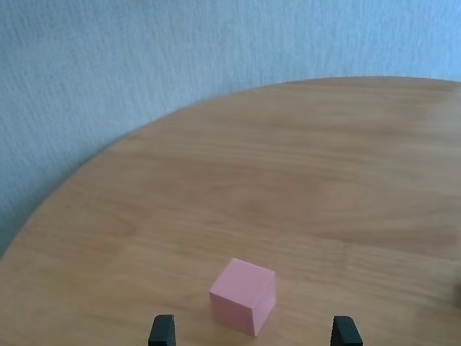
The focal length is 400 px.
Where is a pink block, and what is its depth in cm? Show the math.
Location: (243, 297)
Opposite edges: (228, 325), (257, 266)
Apparent size = √((257 - 228)² + (325 - 266)²) = 66 px
Actual size ≈ 4.1 cm
Depth = focal length × actual size / apparent size = 400 × 4.1 / 66 = 24.8 cm
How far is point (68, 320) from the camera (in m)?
0.27
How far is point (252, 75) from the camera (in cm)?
54.1
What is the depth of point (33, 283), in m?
0.30
